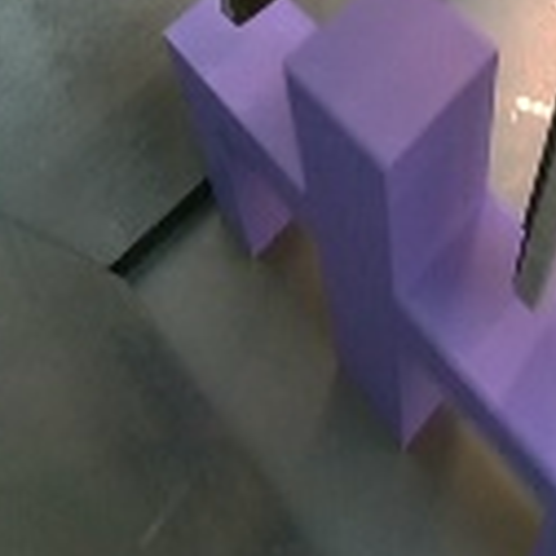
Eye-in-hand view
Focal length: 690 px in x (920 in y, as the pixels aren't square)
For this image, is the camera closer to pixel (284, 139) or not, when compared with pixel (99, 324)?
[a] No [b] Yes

b

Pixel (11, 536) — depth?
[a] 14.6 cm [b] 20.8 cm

a

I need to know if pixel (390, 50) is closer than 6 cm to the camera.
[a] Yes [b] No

b

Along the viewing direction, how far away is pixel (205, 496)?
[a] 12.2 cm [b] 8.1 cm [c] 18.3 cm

c

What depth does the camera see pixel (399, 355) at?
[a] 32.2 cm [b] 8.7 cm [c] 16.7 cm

c

